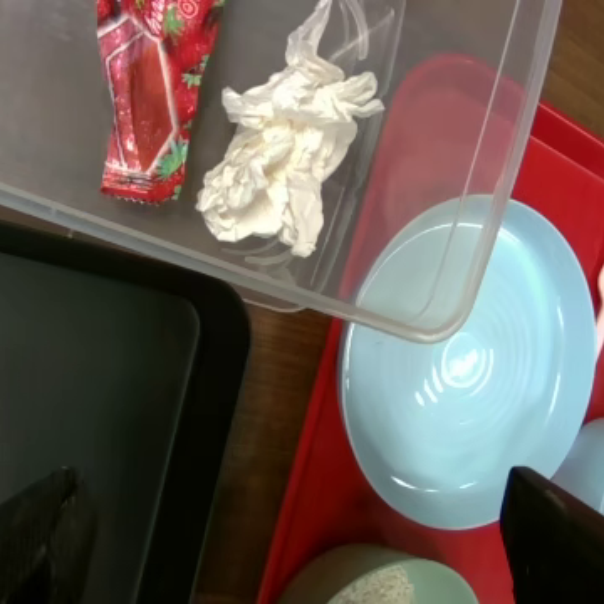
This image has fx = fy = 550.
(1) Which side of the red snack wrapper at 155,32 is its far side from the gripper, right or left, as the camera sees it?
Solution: left
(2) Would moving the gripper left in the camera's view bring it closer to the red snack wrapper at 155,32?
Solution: yes
